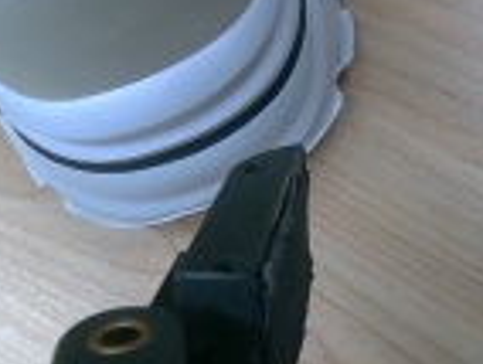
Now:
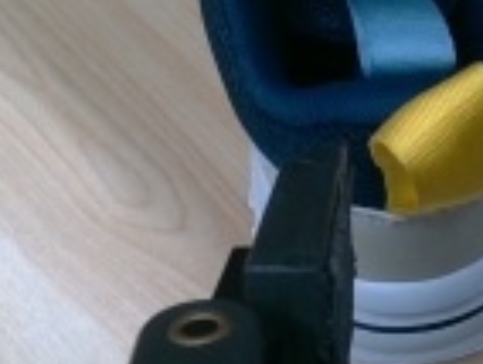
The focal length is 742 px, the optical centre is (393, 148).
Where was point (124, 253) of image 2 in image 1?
out of view
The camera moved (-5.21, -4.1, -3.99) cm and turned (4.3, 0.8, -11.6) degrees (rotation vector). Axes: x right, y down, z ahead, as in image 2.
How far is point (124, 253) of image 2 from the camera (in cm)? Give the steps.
Same point in image 1: out of view, so can't triangulate
Estimated depth ~ 21.8 cm
